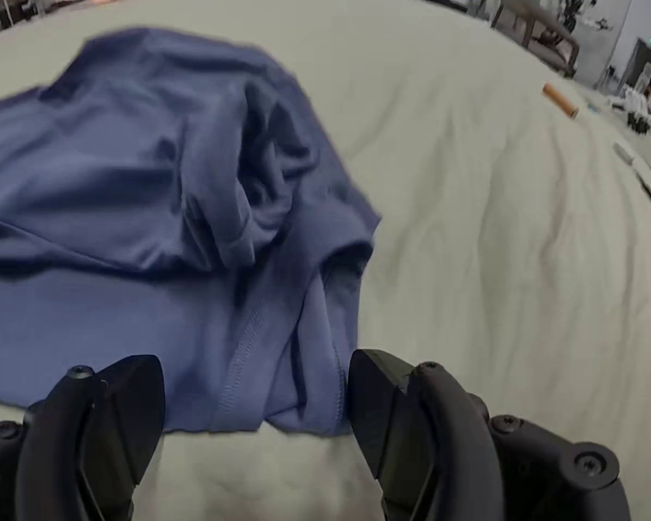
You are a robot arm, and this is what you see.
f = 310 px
The spot at (94, 250) appears at a camera distance of 160 millimetres.
Ranking the spot at (326, 279) and the spot at (367, 324) by depth, the farther comes out as the spot at (326, 279).
The distance separating the spot at (367, 324) and the spot at (186, 293) is roughly 106 millimetres.
The spot at (186, 293) is at a depth of 171 millimetres.
Straight-line distance, the spot at (401, 56) to the spot at (326, 279): 323 millimetres.
The spot at (352, 326) and the spot at (99, 299) sit about 151 millimetres from each other.
Along the camera's viewing axis, the spot at (99, 299) is 156 millimetres out.
